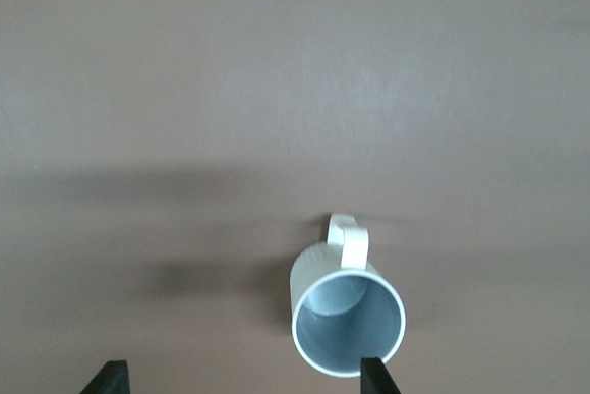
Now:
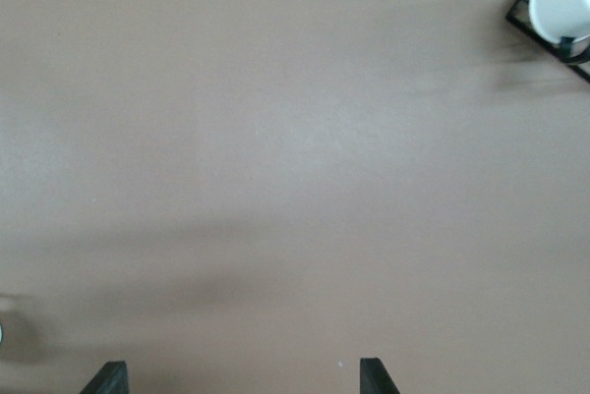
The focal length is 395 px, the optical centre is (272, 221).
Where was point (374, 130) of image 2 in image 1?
[502, 77]
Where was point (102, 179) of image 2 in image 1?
[37, 132]
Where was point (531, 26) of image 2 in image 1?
out of view
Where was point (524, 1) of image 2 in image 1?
out of view
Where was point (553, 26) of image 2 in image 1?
out of view
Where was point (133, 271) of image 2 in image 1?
[89, 283]
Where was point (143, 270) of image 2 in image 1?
[105, 282]
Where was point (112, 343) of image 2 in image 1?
[56, 387]
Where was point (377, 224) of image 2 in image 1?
[484, 233]
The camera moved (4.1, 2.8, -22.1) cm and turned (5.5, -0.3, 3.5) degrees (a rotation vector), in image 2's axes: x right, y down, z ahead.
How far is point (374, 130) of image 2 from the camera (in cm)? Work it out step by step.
Match in image 1: (502, 77)
Lens distortion: small
Without the rotation = (502, 77) rotated by (-5.5, 0.3, -3.5) degrees = (490, 105)
Parallax in x = 490 − 374 = 116 px
Pixels from centre = 490 − 272 = 218 px
Depth = (focal length × move right − pixels from centre × move ahead) / parallax = (395 × 4.1 − 218 × (-22.1)) / 116 = (1619.5 − (-4817.8)) / 116 = 6437.3 / 116 = 55.5 cm
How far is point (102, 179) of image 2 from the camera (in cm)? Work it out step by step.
Match in image 1: (37, 132)
Lens distortion: small
Without the rotation = (37, 132) rotated by (-5.5, 0.3, -3.5) degrees = (40, 185)
Parallax in x = 40 − 102 = -62 px
Pixels from centre = 40 − 272 = -232 px
Depth = (focal length × move right − pixels from centre × move ahead) / parallax = (395 × 4.1 − (-232) × (-22.1)) / (-62) = (1619.5 − 5127.2) / (-62) = -3507.7 / (-62) = 56.6 cm
